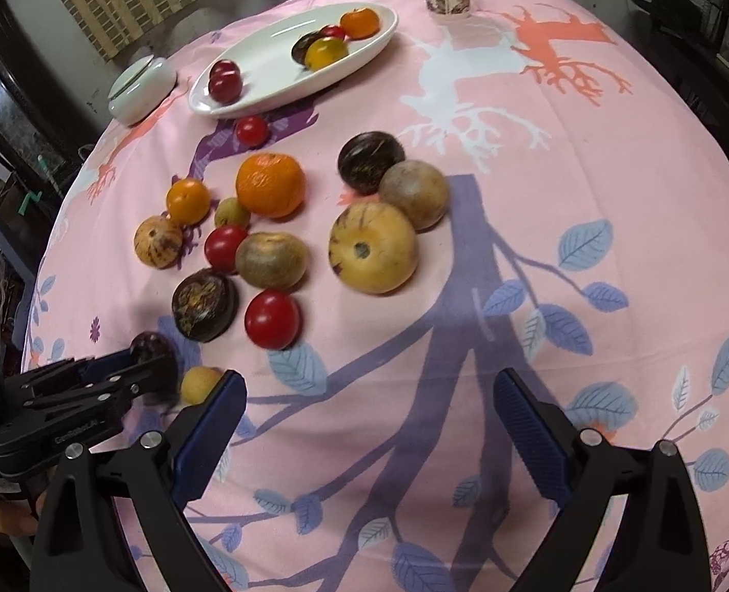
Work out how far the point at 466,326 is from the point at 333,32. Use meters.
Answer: about 0.332 meters
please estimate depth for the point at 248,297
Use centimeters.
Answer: about 19.2 centimeters
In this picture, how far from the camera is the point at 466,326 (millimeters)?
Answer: about 154 millimeters
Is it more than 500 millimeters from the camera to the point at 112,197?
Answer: no
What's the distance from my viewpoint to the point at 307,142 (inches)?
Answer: about 9.0 inches
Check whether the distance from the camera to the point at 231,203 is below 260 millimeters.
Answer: yes
